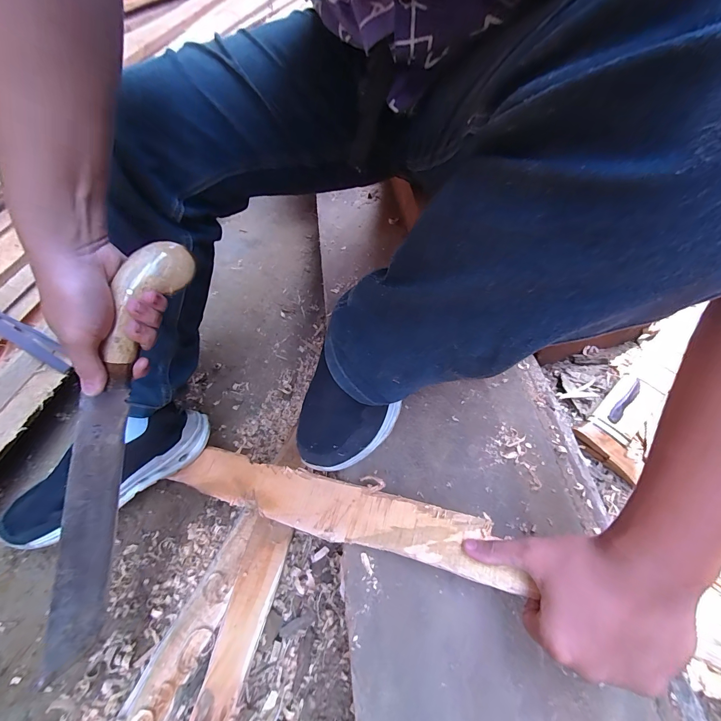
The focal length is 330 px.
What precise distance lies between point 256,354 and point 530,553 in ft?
1.919

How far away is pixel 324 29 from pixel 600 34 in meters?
0.364

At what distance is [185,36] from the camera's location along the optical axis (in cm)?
76.8

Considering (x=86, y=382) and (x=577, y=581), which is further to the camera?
(x=86, y=382)

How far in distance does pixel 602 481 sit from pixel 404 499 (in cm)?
31.1

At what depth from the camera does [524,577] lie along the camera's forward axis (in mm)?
271

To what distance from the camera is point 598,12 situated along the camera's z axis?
0.116 meters

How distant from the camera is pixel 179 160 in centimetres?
34.9

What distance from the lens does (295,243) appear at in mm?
894

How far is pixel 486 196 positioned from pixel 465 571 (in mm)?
297

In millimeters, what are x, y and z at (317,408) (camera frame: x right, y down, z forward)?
(-52, 59, 406)

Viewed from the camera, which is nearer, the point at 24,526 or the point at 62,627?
the point at 62,627

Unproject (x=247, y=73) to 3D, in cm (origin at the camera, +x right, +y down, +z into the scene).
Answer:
(-11.5, -29.2, 33.8)

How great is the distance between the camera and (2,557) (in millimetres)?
437

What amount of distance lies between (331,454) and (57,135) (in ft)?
1.174

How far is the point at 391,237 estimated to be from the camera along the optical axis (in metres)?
0.697

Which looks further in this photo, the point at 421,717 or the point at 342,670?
the point at 342,670

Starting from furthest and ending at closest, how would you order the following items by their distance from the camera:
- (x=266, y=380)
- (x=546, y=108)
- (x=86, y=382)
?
(x=266, y=380)
(x=86, y=382)
(x=546, y=108)

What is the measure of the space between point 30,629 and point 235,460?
1.016 feet

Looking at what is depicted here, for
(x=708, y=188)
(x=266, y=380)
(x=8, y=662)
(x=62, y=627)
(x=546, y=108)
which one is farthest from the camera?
(x=266, y=380)

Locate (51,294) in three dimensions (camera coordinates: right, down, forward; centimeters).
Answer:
(-23.3, -5.0, 25.1)

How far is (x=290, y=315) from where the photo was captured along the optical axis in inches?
30.46

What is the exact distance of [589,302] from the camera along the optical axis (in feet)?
0.485
